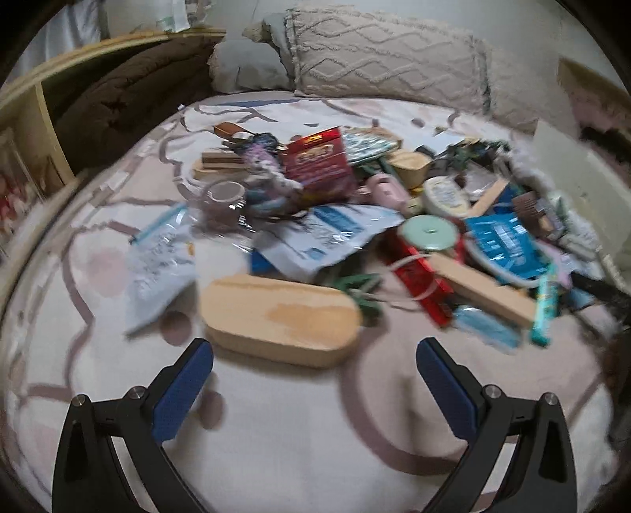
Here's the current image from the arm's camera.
Query: I want to know how far the oval wooden block at (280, 320) is from the camera. Report lengths in cm.
Result: 11.6
Query: How much is the distance from the oval wooden block at (280, 320) to pixel (338, 458), in cm?
Result: 7.6
Query: Which of the two, pixel (338, 458) or pixel (445, 322), is further from the camera?
Result: pixel (445, 322)
Query: How far from the camera would you say pixel (300, 216) is, in cm?
Result: 17.0
Query: Give me the depth of pixel (437, 272). Report lengths in cm.
Result: 15.2
Query: depth from camera for pixel (226, 190)
Report lengths in cm.
Result: 18.0
Query: How far from pixel (445, 322) is pixel (425, 376), in cm?
Result: 5.5
